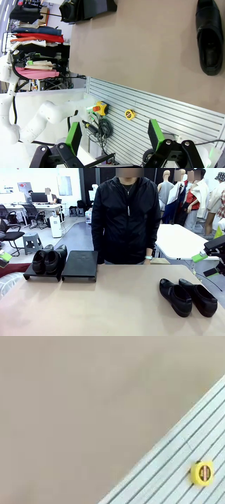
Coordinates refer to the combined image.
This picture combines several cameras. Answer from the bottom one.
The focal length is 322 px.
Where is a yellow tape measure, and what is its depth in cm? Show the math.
Position in the image: (202, 473)
Edges: (201, 461), (201, 485)
Span in pixels = 485 - 461 = 24 px
Actual span ≈ 5.8 cm
Distance from the camera = focal length · actual span / span in pixels = 322 · 5.8 / 24 = 77.8 cm
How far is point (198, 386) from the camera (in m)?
0.606
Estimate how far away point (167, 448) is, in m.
0.726
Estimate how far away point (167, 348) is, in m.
0.576
